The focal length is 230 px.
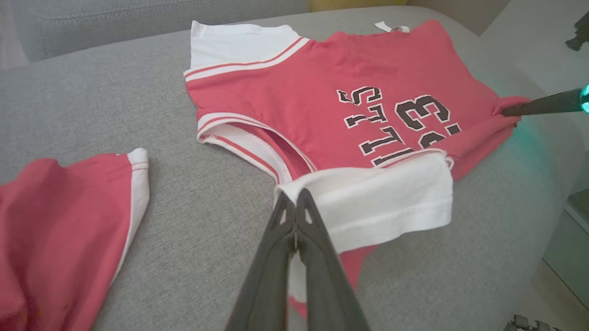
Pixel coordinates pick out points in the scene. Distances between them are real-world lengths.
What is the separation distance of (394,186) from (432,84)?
0.25 metres

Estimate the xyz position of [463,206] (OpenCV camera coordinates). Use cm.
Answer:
(17.1, 3.1, 22.4)

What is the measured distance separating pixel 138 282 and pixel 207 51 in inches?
9.45

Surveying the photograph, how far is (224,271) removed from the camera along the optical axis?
0.489ft

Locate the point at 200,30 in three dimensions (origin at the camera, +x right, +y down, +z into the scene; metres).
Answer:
(-0.119, -0.184, 0.278)

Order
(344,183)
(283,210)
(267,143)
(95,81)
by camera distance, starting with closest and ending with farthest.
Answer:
(283,210)
(344,183)
(267,143)
(95,81)

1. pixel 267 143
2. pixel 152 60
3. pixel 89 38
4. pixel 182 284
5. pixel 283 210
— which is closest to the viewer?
pixel 283 210

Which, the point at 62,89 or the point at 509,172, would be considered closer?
the point at 62,89

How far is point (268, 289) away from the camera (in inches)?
2.38

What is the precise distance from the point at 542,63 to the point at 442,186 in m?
0.94

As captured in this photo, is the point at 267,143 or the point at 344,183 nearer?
the point at 344,183

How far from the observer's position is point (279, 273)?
0.07m

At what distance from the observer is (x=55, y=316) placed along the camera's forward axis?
10.9 centimetres

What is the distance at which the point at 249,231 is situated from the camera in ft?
0.54

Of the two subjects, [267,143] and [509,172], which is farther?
[509,172]

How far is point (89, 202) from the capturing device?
0.14m

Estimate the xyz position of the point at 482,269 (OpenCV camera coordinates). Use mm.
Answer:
(176, 89, 205)

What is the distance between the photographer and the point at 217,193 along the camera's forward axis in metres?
0.17

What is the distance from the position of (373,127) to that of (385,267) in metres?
0.13

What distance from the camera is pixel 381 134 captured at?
0.22 meters

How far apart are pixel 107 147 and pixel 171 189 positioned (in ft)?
0.21

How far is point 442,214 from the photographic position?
137 millimetres

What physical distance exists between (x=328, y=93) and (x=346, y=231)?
0.17 m
